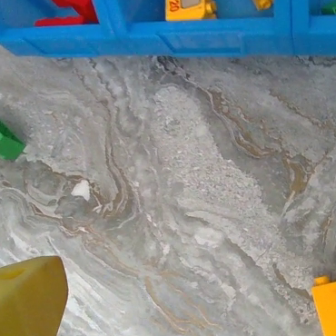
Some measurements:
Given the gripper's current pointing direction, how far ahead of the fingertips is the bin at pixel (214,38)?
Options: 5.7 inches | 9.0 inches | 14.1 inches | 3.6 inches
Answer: 9.0 inches
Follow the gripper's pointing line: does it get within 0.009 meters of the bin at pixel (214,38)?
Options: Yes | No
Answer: No
